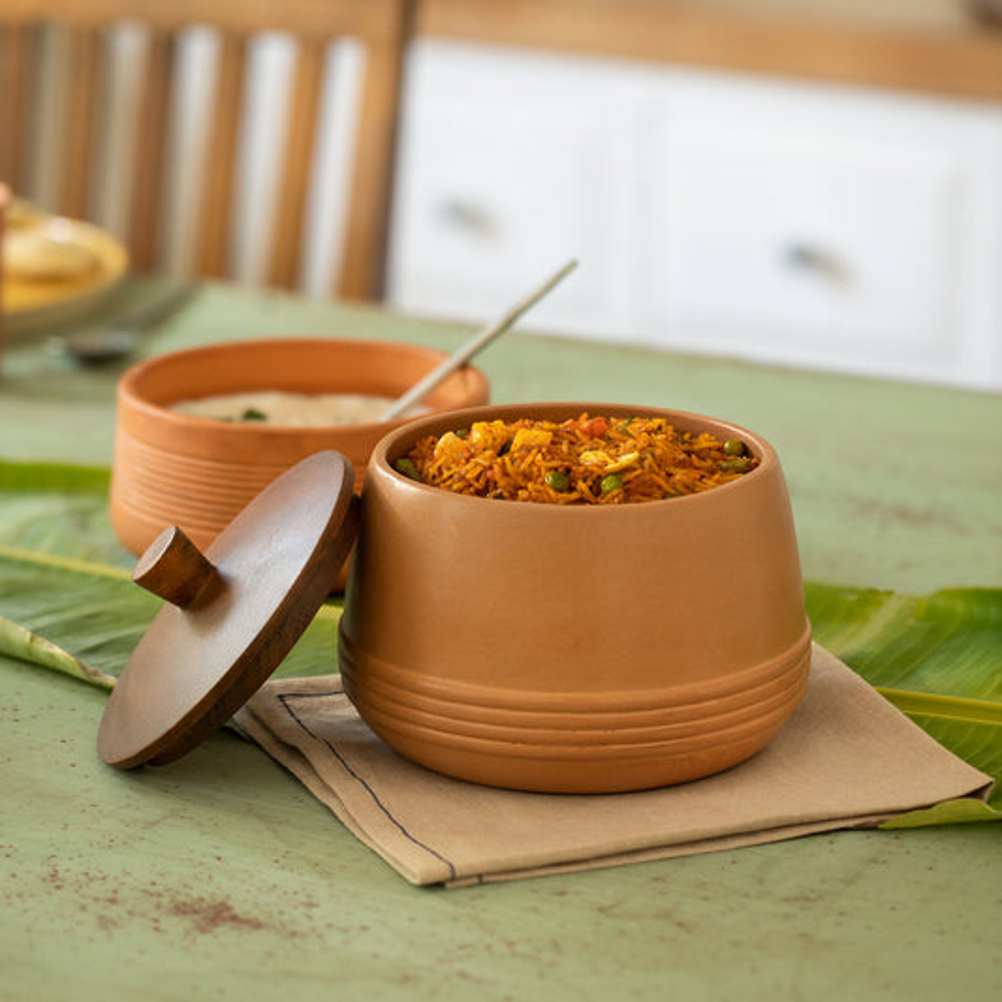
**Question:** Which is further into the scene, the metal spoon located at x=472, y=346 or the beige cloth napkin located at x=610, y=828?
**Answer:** The metal spoon is further.

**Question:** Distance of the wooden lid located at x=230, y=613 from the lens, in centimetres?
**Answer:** Estimated at 90.7 cm.

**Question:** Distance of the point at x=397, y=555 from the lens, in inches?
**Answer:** About 35.4 in from the camera.

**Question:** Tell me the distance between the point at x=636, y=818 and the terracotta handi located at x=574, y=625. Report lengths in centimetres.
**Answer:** About 7.8 cm, straight-line.

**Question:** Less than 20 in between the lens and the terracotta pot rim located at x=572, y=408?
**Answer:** no

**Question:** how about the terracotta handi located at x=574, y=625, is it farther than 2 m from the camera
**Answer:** no

